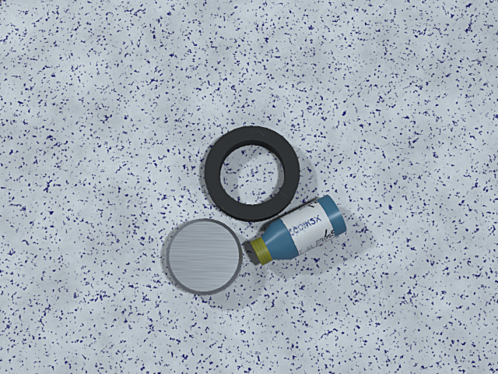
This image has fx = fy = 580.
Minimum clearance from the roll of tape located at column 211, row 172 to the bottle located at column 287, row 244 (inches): 0.3 inches
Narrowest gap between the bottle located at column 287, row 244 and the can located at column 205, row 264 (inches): 0.4 inches
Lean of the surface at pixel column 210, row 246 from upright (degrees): 90°
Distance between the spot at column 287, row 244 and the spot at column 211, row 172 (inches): 4.8 inches
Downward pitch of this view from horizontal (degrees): 79°
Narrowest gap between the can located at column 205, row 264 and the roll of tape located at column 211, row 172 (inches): 0.5 inches
